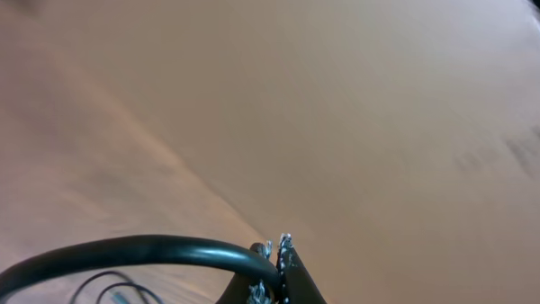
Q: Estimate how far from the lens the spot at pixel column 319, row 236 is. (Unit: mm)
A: 796 millimetres
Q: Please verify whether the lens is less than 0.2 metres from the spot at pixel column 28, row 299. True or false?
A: false
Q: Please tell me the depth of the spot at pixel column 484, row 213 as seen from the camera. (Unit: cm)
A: 67.5 centimetres
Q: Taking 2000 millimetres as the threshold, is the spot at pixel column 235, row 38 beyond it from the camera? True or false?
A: false
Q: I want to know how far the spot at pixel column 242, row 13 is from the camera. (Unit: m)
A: 0.585 metres
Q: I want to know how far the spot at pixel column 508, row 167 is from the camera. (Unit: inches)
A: 24.3 inches
